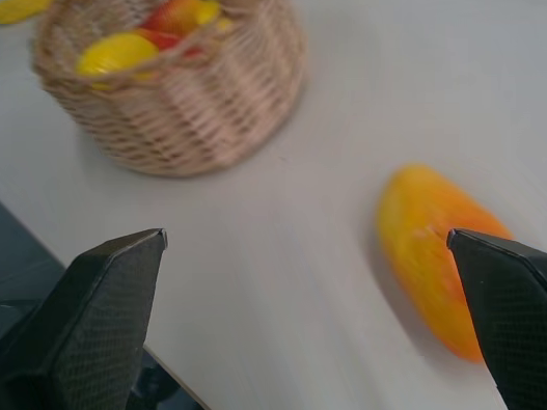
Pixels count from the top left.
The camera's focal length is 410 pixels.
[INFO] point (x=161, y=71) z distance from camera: 23.4 cm.
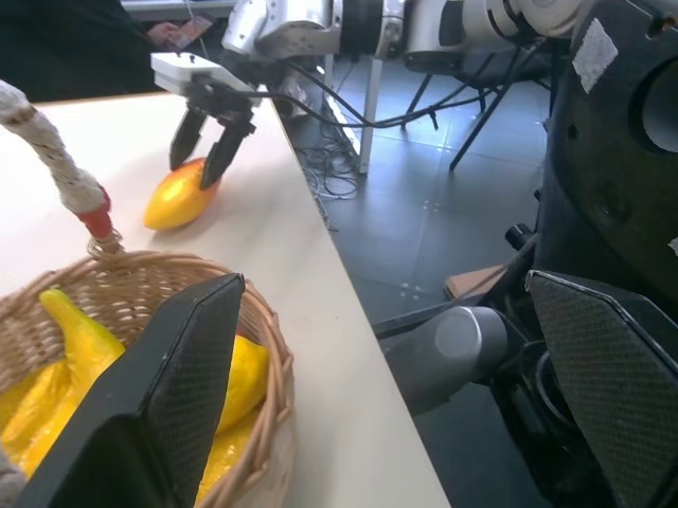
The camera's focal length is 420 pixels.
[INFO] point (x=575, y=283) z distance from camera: 8.8 cm.
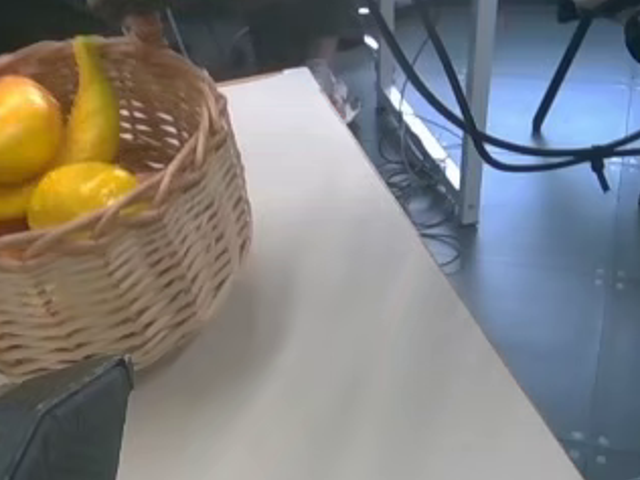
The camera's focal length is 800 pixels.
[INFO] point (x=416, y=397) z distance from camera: 41.7 cm.
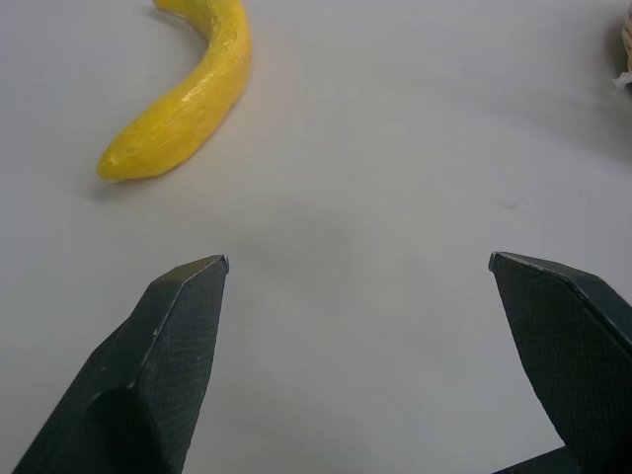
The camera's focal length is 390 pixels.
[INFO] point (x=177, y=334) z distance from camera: 6.8 cm.
